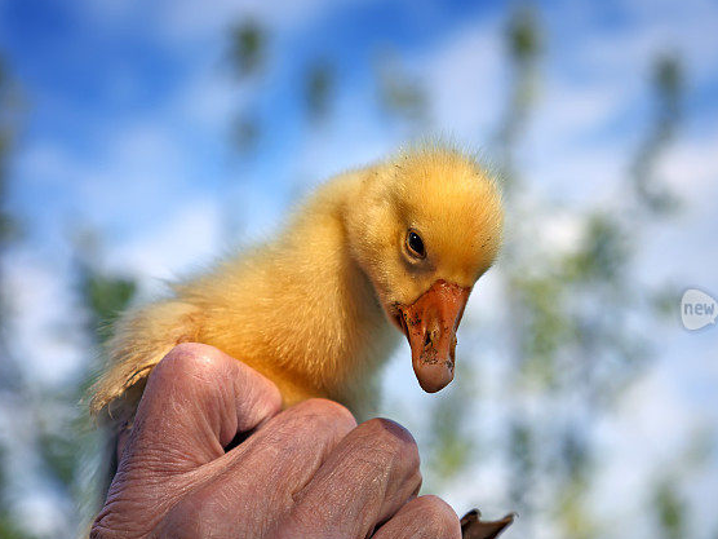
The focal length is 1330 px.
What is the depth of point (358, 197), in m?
0.315
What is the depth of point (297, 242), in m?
0.311
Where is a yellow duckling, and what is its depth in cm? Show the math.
Location: (331, 287)
Edges: (91, 396), (501, 210)
Apparent size = sqrt((501 - 91)^2 + (396 - 210)^2) = 450 px
Physical size ≈ 10.3 cm
Depth = focal length * physical size / apparent size = 1330 * 10.3 / 450 = 30.4 cm
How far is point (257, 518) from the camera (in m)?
0.257
